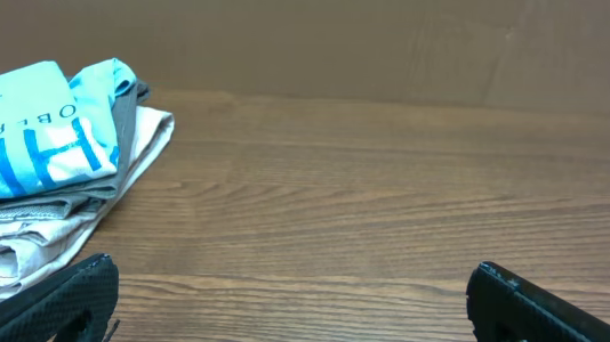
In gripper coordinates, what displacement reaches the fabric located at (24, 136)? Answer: Left: 215 millimetres / down: 50 millimetres / forward: 193 millimetres
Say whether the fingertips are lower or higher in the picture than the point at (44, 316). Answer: Higher
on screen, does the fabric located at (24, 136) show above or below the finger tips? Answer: Above
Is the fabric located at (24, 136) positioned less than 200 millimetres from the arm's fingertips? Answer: No
